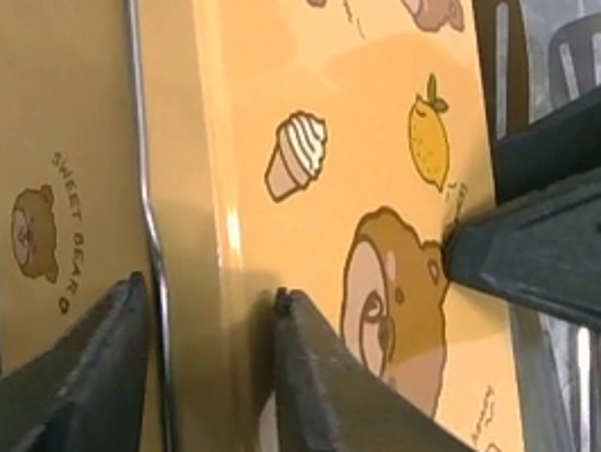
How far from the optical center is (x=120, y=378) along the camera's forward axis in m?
0.112

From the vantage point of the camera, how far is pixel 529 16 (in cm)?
37.0

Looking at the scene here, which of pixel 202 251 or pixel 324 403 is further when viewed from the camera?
pixel 202 251

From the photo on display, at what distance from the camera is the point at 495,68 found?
0.857 ft

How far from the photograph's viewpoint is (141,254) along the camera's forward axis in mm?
150

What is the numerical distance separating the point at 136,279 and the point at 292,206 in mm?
32

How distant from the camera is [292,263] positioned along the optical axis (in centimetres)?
15.7

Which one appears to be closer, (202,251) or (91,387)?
(91,387)

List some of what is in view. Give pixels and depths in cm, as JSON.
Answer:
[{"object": "tin", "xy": [274, 37], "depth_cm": 16.0}]

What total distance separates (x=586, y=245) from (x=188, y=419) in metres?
0.106

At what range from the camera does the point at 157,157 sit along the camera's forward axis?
148mm

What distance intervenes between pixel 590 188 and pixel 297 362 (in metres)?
0.114

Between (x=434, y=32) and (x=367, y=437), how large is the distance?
0.478ft

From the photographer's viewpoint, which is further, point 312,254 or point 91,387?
point 312,254

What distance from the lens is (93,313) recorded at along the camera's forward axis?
0.128 meters

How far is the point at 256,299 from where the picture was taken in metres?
0.147

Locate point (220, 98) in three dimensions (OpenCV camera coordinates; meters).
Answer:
(-0.013, -0.021, 0.146)

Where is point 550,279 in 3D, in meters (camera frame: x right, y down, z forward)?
(0.057, 0.012, 0.206)
